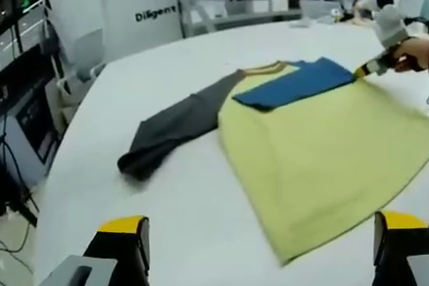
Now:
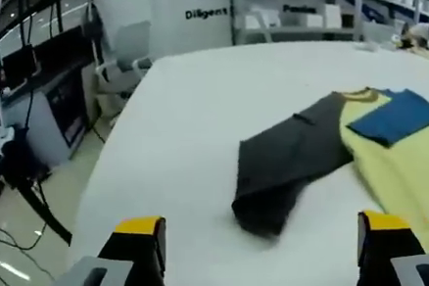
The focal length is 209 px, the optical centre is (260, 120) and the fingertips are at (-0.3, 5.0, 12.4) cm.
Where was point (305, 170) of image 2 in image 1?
[175, 136]
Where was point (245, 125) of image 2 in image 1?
[156, 107]
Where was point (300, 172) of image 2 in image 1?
[169, 137]
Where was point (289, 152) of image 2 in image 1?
[171, 124]
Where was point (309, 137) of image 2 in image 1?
[196, 110]
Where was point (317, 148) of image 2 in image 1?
[198, 118]
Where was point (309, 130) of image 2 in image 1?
[198, 105]
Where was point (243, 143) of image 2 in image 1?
[142, 123]
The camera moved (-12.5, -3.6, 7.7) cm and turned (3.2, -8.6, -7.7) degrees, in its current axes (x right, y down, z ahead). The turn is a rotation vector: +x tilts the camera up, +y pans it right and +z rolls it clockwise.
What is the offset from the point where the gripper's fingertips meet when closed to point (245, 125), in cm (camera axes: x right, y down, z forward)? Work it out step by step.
In image 1: (156, 107)
Lens distortion: too large to triangulate
Depth by eye ≈ 36.5 cm
Right of the camera = (x − centre x) × depth / focal length = (245 − 260) × 36.5 / 209 = -2.6 cm
Down from the camera = (y − centre y) × depth / focal length = (125 − 120) × 36.5 / 209 = 0.9 cm
Offset = (right, down, depth) − fingertips = (-2.6, 0.9, 36.5) − (-0.3, 5.0, 12.4) = (-2.3, -4.1, 24.1) cm
Would closing now pinch that exact spot? no
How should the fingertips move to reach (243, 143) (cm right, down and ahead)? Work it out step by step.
In image 1: (142, 123)
Lens distortion: too large to triangulate
Depth by eye ≈ 31.1 cm
Right of the camera = (x − centre x) × depth / focal length = (243 − 260) × 31.1 / 209 = -2.5 cm
Down from the camera = (y − centre y) × depth / focal length = (143 − 120) × 31.1 / 209 = 3.4 cm
Offset = (right, down, depth) − fingertips = (-2.5, 3.4, 31.1) − (-0.3, 5.0, 12.4) = (-2.2, -1.6, 18.7) cm
Would closing now pinch that exact spot? no
